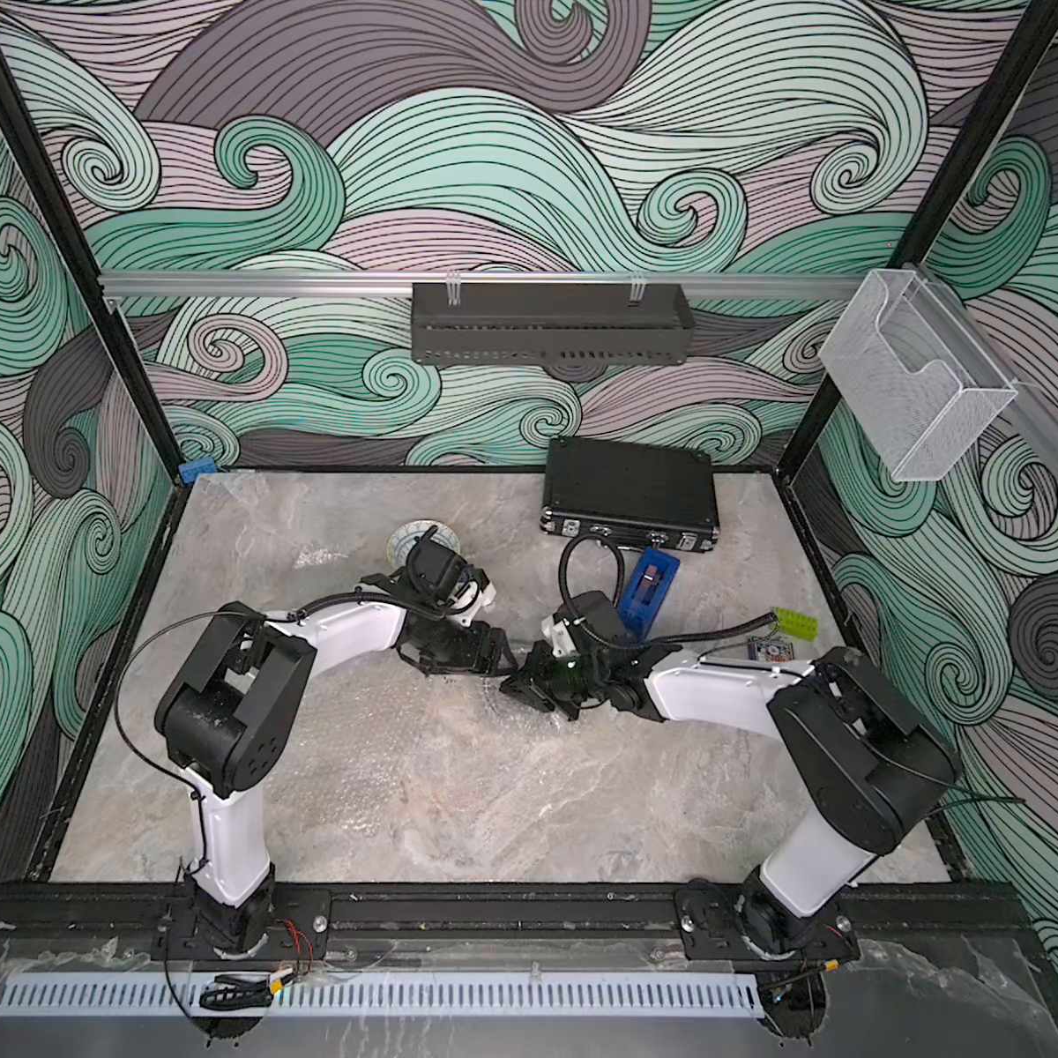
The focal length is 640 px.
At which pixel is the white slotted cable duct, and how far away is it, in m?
(17, 994), 0.708 m
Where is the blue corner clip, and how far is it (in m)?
(189, 473), 1.244 m
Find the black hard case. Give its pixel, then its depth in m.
(586, 482), 1.162 m
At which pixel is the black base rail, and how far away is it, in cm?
(991, 908), 76.8 cm
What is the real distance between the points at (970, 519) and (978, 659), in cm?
18.2
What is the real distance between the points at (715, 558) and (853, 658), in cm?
60.9
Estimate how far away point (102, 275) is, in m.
0.971
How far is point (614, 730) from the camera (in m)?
0.908
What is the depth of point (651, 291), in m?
0.956
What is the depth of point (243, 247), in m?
0.961
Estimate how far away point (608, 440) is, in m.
1.229
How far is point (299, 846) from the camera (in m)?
0.812
